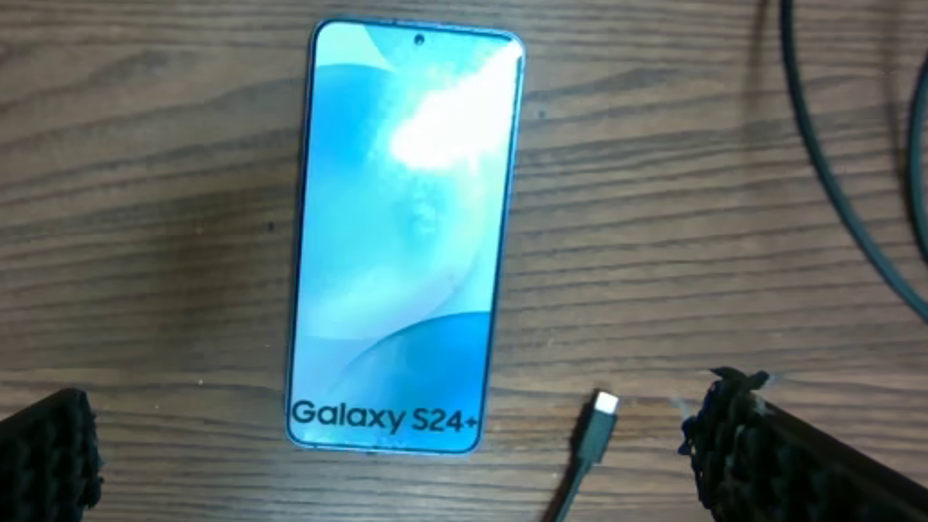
Which way and how far, horizontally and vertically, to line the fingers up with the phone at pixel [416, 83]? Roughly is fine.
Answer:
right: 13 millimetres; up: 23 millimetres
How far forward along the tool axis does the phone sit relative to the gripper's fingertips? Roughly is fine.
Answer:
134 millimetres
